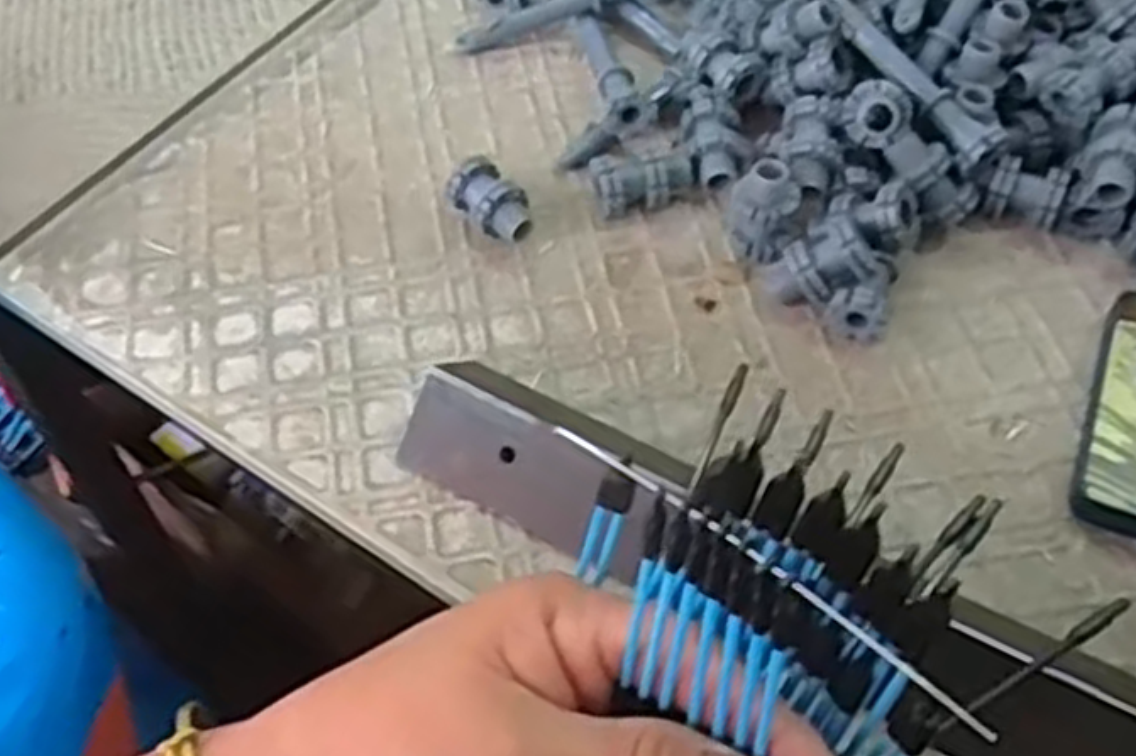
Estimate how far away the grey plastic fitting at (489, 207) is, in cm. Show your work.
Endpoints: (454, 170), (526, 235)
True span ~ 3.8 cm
Apparent span = sqrt((526 - 454)**2 + (235 - 170)**2) = 97 px
Focal length ~ 1160 px
Distance = focal length * true span / apparent span = 1160 * 3.8 / 97 = 45.4 cm
